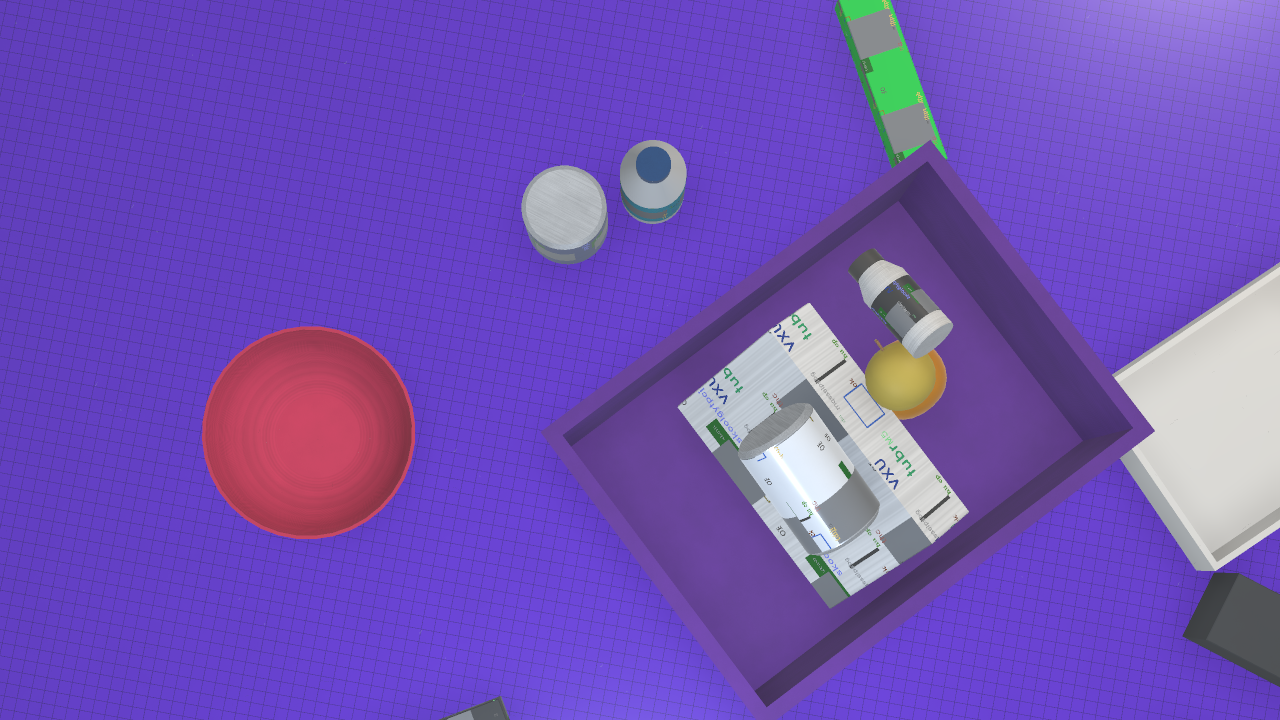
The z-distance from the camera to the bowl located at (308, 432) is 212 centimetres.
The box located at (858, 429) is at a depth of 197 centimetres.
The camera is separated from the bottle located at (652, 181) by 198 centimetres.
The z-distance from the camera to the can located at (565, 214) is 203 centimetres.
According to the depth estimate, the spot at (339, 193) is 214 centimetres from the camera.
